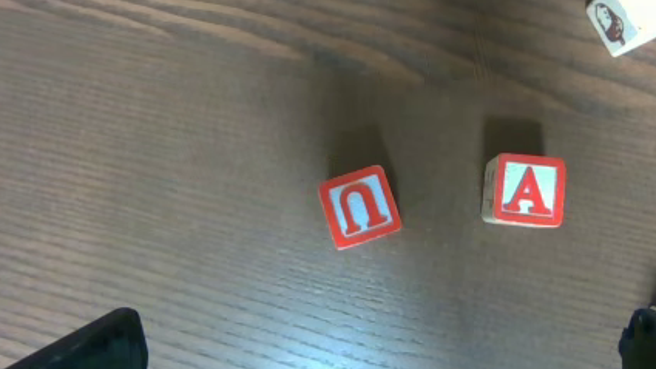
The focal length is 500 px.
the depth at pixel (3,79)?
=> 27.7 cm.
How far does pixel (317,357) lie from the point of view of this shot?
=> 24.5 cm.
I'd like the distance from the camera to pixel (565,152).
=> 23.9 cm.
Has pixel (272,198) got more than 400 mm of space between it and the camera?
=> No.
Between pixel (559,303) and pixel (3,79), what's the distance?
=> 30.6 cm.
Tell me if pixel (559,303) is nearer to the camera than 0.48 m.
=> Yes.
